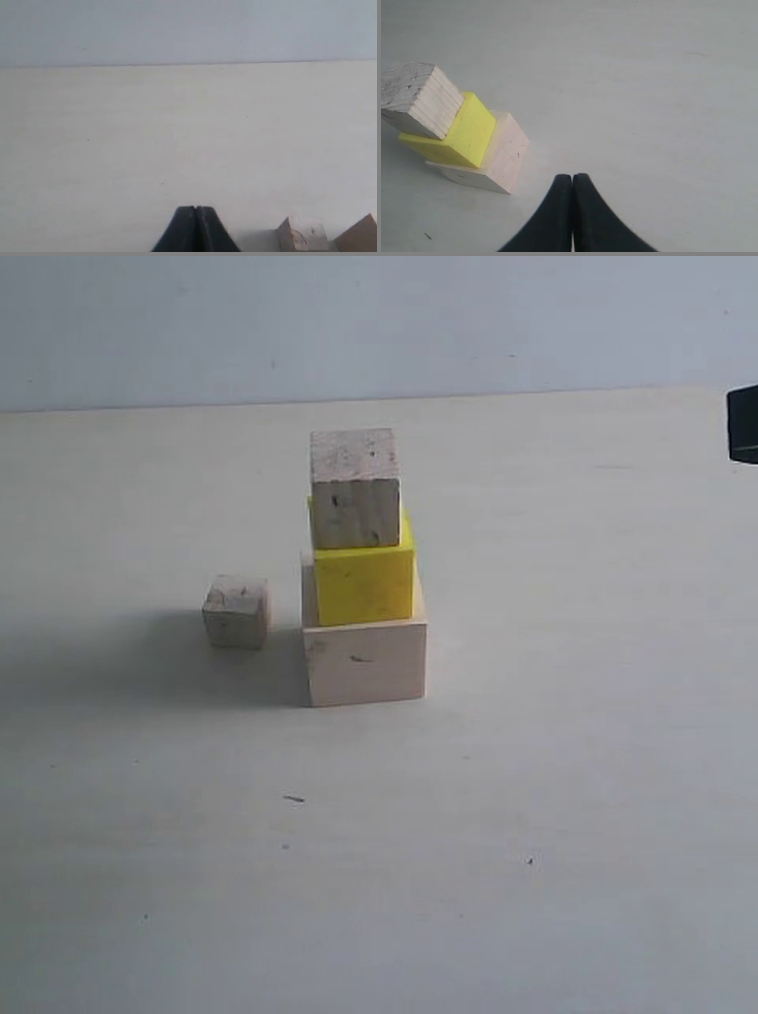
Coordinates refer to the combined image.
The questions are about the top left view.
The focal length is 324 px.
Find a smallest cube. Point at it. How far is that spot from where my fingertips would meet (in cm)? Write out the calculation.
Where the fingertips would meet: at (199, 231), depth ≈ 12.0 cm
Smallest cube: at (302, 237), depth ≈ 35.9 cm
Forward = object depth - fingertip depth = 35.9 - 12.0 = 23.9 cm
Right of the fingertips ≈ 11.7 cm
Down from the fingertips ≈ 7.1 cm
Distance = √(forward² + right² + down²) = √(23.9² + 11.7² + 7.1²) = 27.5 cm
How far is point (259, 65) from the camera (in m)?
0.60
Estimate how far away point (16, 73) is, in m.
0.51
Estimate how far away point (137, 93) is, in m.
0.52
